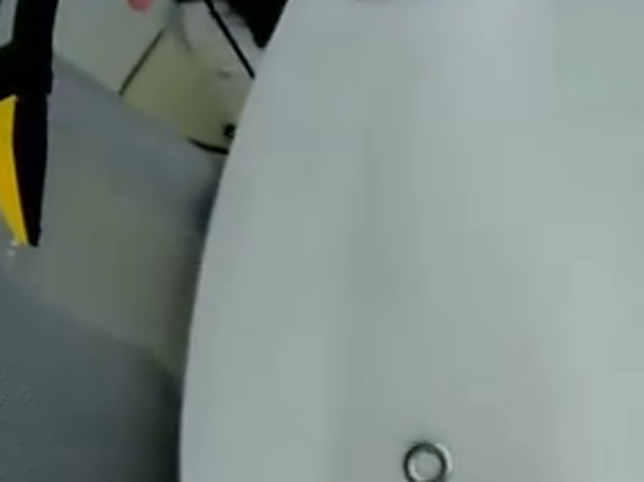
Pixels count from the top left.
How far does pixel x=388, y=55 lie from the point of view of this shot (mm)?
I'd estimate 306 millimetres.
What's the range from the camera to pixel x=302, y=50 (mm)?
344 millimetres or so.
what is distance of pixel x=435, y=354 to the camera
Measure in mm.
Pixel x=435, y=354 sits about 183 millimetres away.
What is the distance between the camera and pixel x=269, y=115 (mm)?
Roughly 309 millimetres.
